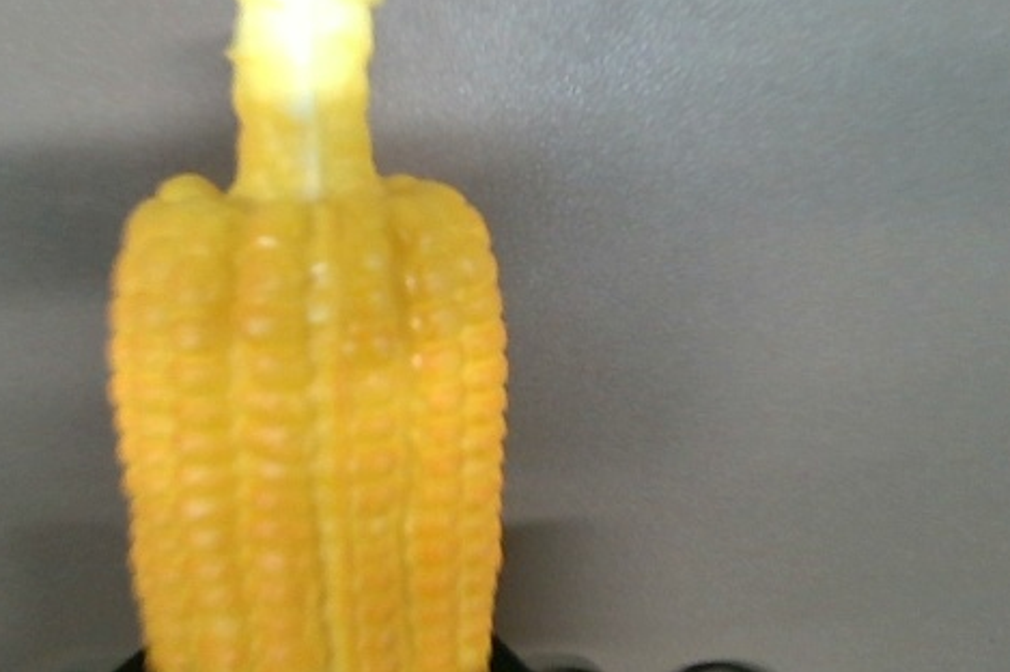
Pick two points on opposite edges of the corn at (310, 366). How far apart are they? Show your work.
True size ≈ 5.0 cm
Edges: (113, 366), (504, 366)
Size in the image = 504 − 113 = 391 px
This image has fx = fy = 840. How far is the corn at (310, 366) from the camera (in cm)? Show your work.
Depth = focal length × true size ÷ size in the image = 840 × 5.0 ÷ 391 = 10.7 cm
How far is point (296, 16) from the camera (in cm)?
10.8
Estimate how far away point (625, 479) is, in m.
0.164
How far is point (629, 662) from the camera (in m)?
0.172
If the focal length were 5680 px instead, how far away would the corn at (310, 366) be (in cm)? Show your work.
Depth = focal length × true size ÷ size in the image = 5680 × 5.0 ÷ 391 = 72.6 cm
